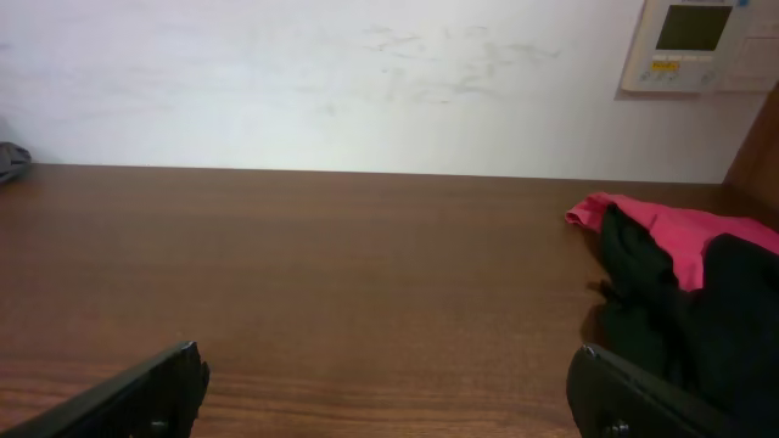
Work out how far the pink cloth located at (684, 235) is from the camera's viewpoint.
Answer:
Around 38.7 centimetres
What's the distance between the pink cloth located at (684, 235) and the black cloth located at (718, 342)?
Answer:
Around 14.5 centimetres
